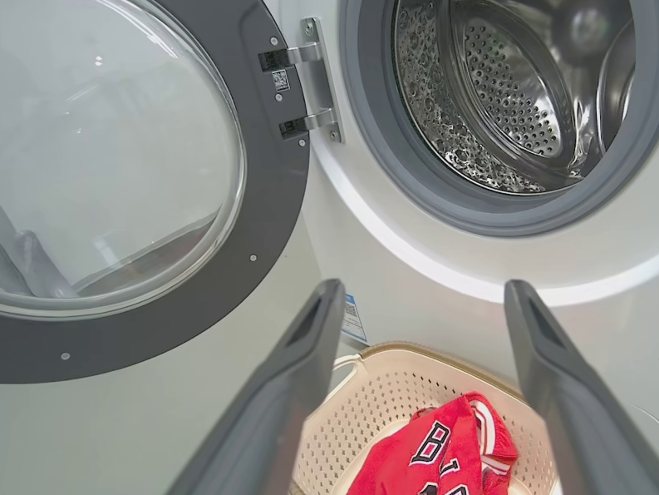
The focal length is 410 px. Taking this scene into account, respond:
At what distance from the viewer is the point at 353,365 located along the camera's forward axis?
0.506 metres

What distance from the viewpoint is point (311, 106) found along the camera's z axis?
19.09 inches

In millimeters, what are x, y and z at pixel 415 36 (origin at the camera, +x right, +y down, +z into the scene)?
(131, -321, 636)

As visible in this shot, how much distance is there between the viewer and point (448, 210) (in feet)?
1.439

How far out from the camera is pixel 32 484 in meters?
0.645

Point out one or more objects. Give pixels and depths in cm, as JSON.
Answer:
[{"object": "bare steel drum", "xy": [517, 90], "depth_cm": 67.6}]

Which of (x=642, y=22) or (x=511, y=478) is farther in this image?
(x=511, y=478)

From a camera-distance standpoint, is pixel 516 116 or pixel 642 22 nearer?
pixel 642 22

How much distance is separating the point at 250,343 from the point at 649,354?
676 mm

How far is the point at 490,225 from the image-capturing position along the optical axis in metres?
0.403

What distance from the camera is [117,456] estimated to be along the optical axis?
65.6 centimetres

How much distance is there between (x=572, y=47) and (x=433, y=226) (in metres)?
0.381

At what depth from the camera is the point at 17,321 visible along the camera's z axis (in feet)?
1.252

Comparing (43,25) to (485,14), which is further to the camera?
(485,14)

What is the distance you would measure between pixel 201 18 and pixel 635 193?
0.401 meters

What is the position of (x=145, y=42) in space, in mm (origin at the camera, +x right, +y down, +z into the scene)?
(-143, -161, 368)

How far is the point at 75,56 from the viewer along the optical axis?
347 millimetres

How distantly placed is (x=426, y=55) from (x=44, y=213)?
0.574 meters
